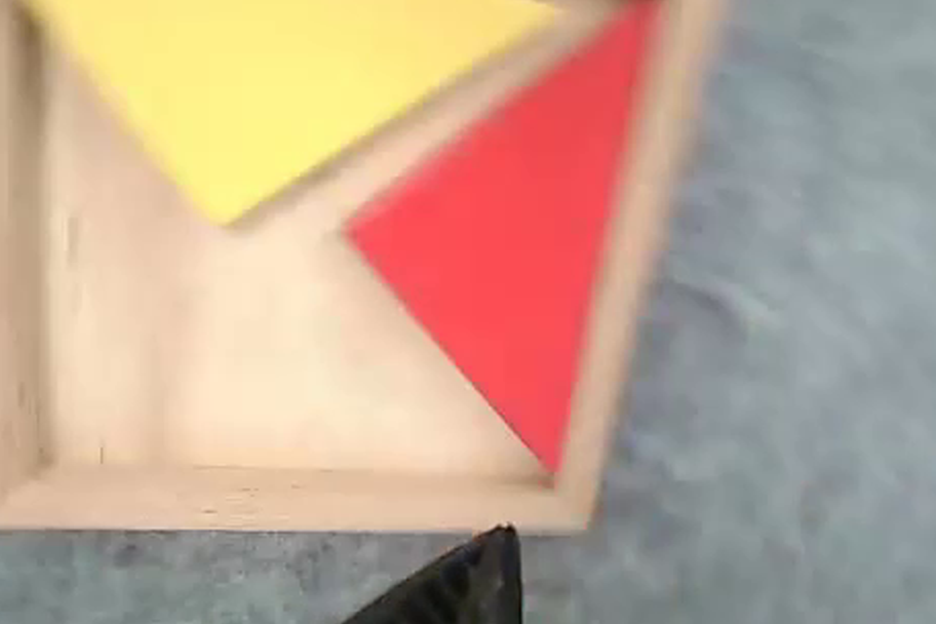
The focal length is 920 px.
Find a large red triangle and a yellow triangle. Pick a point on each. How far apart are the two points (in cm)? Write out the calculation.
Large red triangle: at (485, 239), depth ≈ 17.8 cm
Yellow triangle: at (253, 46), depth ≈ 15.9 cm
Offset in the image plane ≈ 4.7 cm
Depth offset = 17.8 - 15.9 = 1.9 cm
Distance = √(offset in the image plane² + depth offset²) = √(4.7² + 1.9²) = 5.1 cm
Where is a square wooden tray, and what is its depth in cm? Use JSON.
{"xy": [175, 372], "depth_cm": 17.9}
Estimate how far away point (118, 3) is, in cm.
15.1
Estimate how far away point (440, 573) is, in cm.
11.3
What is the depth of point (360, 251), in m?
0.173
